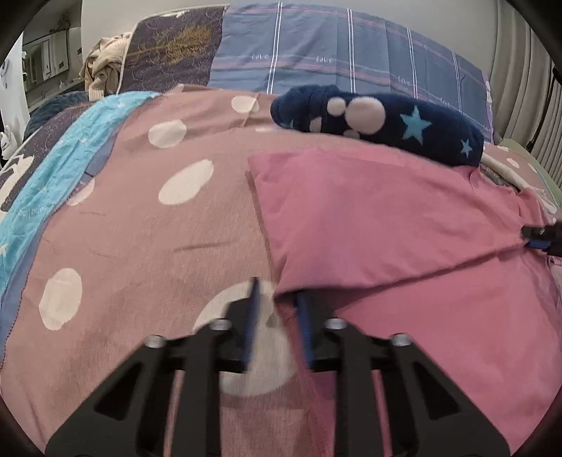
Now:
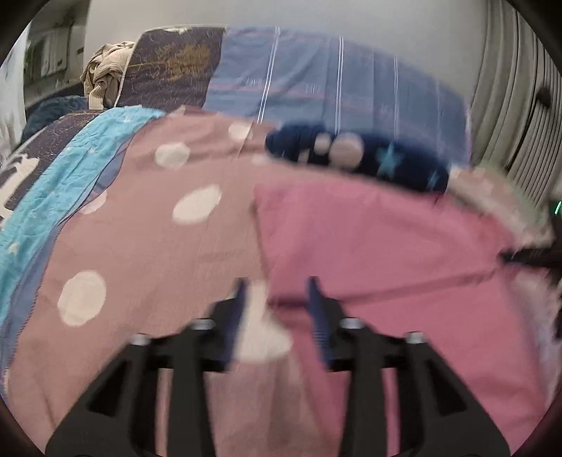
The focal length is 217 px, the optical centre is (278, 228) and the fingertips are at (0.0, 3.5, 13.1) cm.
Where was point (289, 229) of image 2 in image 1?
[294, 205]
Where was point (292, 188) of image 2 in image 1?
[300, 154]
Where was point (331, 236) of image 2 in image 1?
[351, 212]
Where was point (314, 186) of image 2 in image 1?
[327, 151]
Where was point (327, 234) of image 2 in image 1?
[344, 210]
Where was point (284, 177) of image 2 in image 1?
[292, 144]
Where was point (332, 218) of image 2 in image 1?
[351, 189]
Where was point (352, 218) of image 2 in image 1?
[376, 190]
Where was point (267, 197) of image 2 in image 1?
[266, 165]
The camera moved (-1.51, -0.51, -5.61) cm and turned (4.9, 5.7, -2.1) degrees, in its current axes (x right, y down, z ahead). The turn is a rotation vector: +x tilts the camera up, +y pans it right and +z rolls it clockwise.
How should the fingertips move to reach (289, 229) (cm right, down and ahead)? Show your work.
In image 1: (294, 205)
Lens distortion: small
Without the rotation = (294, 205) rotated by (-4.9, -5.7, 2.1) degrees = (273, 224)
Parallax in x = 273 - 289 = -16 px
Pixels from centre = 273 - 278 = -5 px
Depth = (focal length * move right - pixels from centre * move ahead) / parallax = (217 * (-1.51) - (-5) * (-5.61)) / (-16) = (-327.67 - 28.05) / (-16) = -355.72 / (-16) = 22.2 cm
Right of the camera = (x - centre x) * depth / focal length = (289 - 278) * 22.2 / 217 = 1.1 cm
Down from the camera = (y - centre y) * depth / focal length = (229 - 228) * 22.2 / 217 = 0.1 cm
From the fingertips = (right, down, depth) - fingertips = (1.1, 0.1, 22.2) - (0.0, 3.5, 13.1) = (1.1, -3.4, 9.1) cm
Between the fingers? no
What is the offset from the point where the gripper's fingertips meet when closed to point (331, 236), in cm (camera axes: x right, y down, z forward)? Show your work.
In image 1: (351, 212)
Lens distortion: small
Without the rotation = (351, 212) rotated by (-4.9, -5.7, 2.1) degrees = (328, 233)
Parallax in x = 328 - 331 = -3 px, too small to triangulate
Depth by eye ~ 22.8 cm
Right of the camera ~ 5.8 cm
Down from the camera ~ 0.8 cm
From the fingertips = (right, down, depth) - fingertips = (5.8, 0.8, 22.8) - (0.0, 3.5, 13.1) = (5.8, -2.7, 9.7) cm
Between the fingers? no
